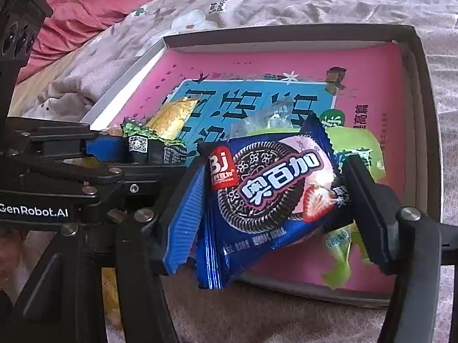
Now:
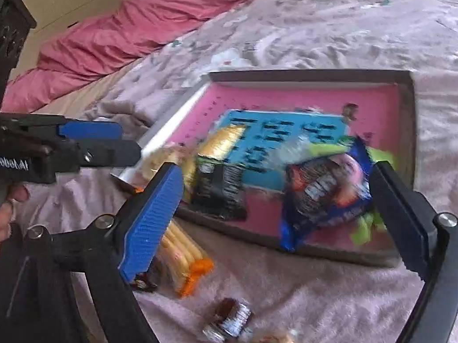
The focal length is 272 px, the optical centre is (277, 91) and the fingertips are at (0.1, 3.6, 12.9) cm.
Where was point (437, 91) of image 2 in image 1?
[445, 54]
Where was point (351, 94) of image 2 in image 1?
[337, 55]
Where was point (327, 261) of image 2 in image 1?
[309, 303]
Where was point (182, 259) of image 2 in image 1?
[109, 290]
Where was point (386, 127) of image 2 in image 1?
[386, 98]
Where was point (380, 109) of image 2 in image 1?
[375, 74]
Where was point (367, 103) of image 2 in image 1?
[359, 67]
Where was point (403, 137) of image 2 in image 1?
[408, 112]
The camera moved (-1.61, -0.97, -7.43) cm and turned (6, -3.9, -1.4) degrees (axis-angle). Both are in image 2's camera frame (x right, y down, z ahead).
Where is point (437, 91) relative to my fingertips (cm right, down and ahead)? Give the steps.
Match in image 1: (445, 54)
Lens distortion: large, but it has little effect on this depth
Without the rotation = (445, 54) rotated by (-6, 3.9, 1.4) degrees = (471, 86)
Shift in x = 471 - 437 = 34 px
Pixels from centre = 471 - 277 = 194 px
Depth = (focal length · move right - pixels from centre · move ahead) / shift = (272 · (-1.61) - 194 · (-7.43)) / 34 = (-437.92 - (-1441.42)) / 34 = 1003.5 / 34 = 29.5 cm
Right of the camera ≈ 19.8 cm
Down from the camera ≈ 0.1 cm
Offset = (right, down, depth) - fingertips = (19.8, 0.1, 29.5) - (0.1, 3.6, 12.9) = (19.7, -3.5, 16.6) cm
If I closed now, would that point be between the fingertips? no
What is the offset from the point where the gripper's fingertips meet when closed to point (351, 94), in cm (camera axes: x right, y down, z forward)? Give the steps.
Match in image 1: (337, 55)
Lens distortion: small
Without the rotation = (337, 55) rotated by (-6, 3.9, 1.4) degrees = (357, 85)
Shift in y = 85 - 94 = -9 px, too small to triangulate
Estimated depth ≈ 33.0 cm
Right of the camera ≈ 9.2 cm
Down from the camera ≈ 0.4 cm
Offset = (right, down, depth) - fingertips = (9.2, 0.4, 33.0) - (0.1, 3.6, 12.9) = (9.1, -3.2, 20.1) cm
If I closed now, would that point be between the fingertips? no
